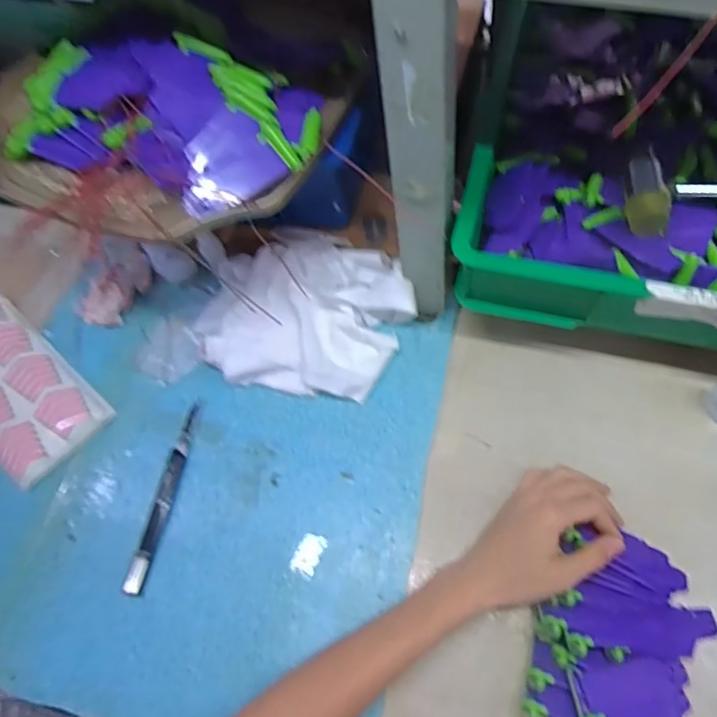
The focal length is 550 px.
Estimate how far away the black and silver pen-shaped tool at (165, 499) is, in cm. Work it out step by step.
Edge pixels: (198, 402), (130, 595)
Physical size across the view ~ 18.4 cm
Size in pixels = sqrt((198 - 130)**2 + (595 - 402)**2) = 205 px
Distance = focal length * physical size / size in pixels = 550 * 18.4 / 205 = 49.4 cm
